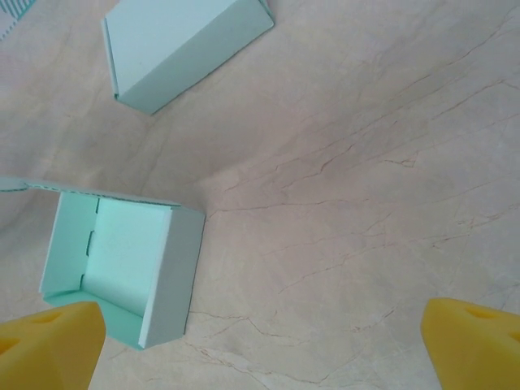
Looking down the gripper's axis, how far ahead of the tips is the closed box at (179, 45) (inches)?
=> 8
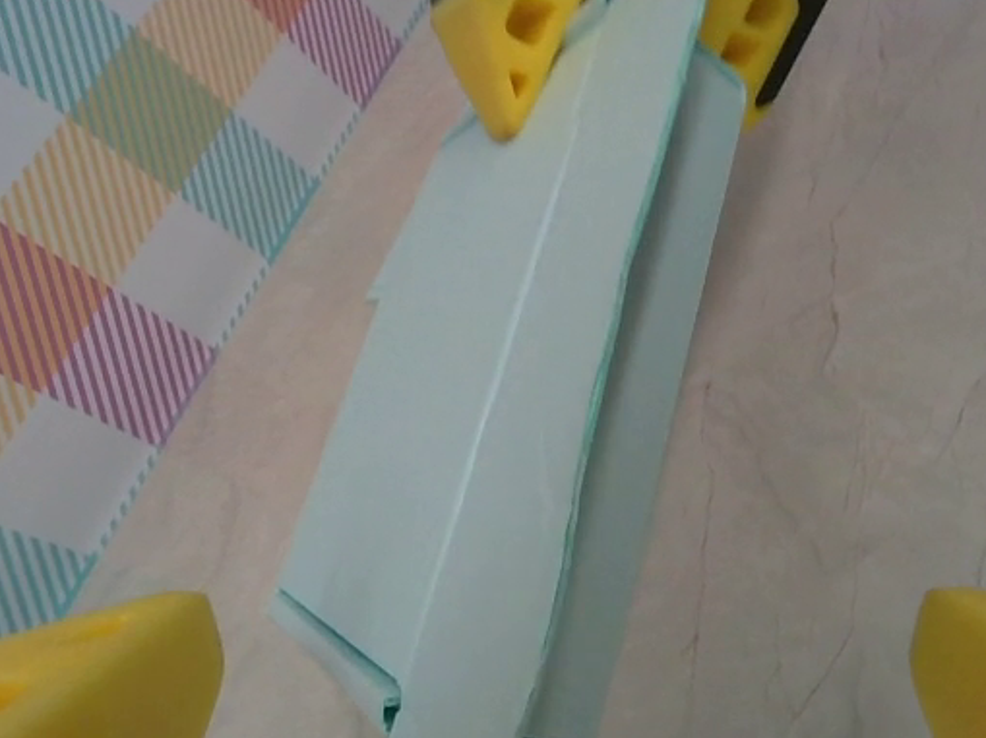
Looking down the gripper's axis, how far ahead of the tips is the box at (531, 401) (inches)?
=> 2
